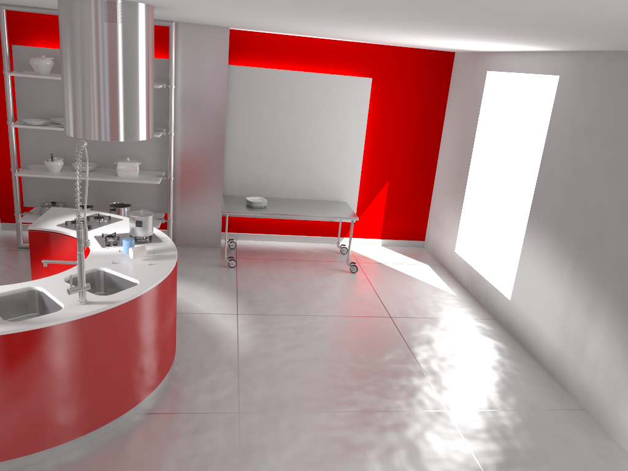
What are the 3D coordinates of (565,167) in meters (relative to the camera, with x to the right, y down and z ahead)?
(2.08, -0.57, 4.49)

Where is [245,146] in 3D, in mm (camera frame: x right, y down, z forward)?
(-829, -1065, 6534)

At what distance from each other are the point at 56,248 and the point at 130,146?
232 centimetres

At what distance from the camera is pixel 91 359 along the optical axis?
3.13 meters

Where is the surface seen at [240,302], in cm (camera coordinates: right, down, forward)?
(-72, 66, 537)

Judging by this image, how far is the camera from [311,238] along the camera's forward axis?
732cm

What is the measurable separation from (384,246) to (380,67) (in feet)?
7.73

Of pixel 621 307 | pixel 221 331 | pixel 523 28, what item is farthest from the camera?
pixel 221 331

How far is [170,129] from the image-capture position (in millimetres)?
6019

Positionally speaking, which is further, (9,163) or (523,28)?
(9,163)

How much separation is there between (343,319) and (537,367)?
5.77 ft

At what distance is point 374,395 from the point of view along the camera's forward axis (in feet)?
13.3

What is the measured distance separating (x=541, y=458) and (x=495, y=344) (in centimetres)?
155

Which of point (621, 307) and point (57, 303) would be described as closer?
point (57, 303)

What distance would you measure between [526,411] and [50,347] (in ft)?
10.7

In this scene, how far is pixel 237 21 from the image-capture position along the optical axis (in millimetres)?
4845

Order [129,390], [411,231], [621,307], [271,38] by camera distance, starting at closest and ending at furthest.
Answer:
1. [129,390]
2. [621,307]
3. [271,38]
4. [411,231]

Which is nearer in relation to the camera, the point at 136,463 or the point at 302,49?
the point at 136,463

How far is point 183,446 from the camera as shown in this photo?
11.0ft

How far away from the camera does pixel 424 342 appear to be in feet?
16.2

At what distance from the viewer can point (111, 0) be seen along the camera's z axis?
362 cm

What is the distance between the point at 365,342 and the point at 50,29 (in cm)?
490

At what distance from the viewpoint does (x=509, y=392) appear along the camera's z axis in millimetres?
4264
